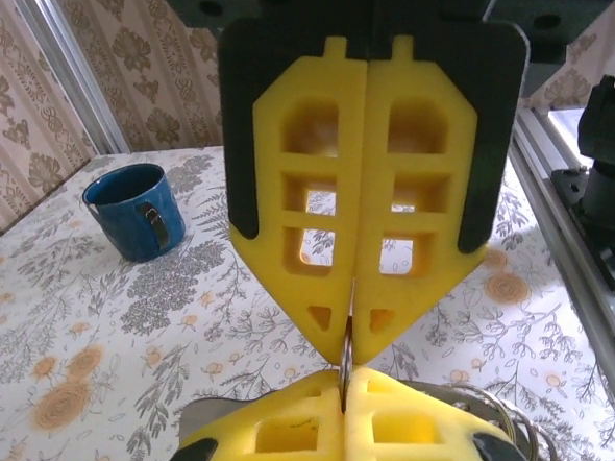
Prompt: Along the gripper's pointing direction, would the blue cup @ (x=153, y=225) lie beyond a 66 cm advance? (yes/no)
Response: no

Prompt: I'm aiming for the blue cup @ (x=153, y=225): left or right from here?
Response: Should be left.

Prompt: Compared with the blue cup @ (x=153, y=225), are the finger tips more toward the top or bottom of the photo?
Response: The finger tips are nearer the bottom of the photo than the blue cup @ (x=153, y=225).

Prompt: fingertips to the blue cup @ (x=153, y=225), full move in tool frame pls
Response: Shift 19.9 cm to the left, 10.2 cm down and 32.6 cm forward.

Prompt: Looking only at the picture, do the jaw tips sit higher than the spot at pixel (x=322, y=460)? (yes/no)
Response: Yes.

